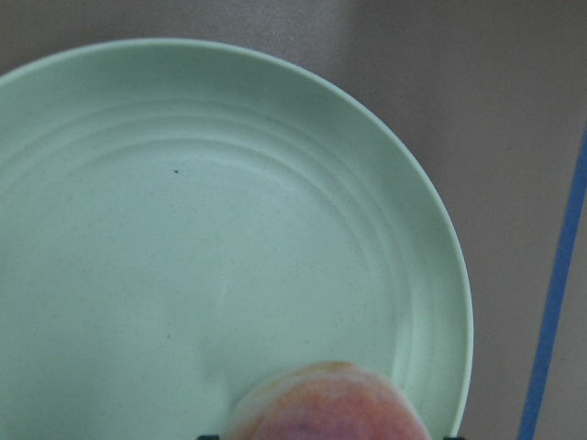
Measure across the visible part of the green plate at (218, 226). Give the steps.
True size ≈ 14.3 cm
Edges: (236, 48), (236, 401)
Size in the image = 401 − 48 = 353 px
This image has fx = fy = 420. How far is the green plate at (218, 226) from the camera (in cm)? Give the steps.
Depth = focal length × true size / size in the image = 420 × 14.3 / 353 = 17.0 cm
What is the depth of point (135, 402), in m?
0.17
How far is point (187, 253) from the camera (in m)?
0.18
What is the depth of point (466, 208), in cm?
21.3
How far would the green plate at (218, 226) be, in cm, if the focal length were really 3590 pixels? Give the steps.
Depth = focal length × true size / size in the image = 3590 × 14.3 / 353 = 145.4 cm
